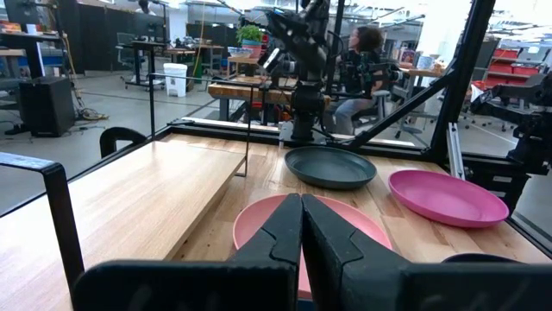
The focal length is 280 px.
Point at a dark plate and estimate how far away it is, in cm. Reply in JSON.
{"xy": [330, 168], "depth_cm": 63.5}
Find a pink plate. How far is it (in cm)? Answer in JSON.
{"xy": [449, 199], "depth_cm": 54.6}
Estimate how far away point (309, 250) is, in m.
0.09
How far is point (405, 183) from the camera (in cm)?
58.6
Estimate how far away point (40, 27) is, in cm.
379.7
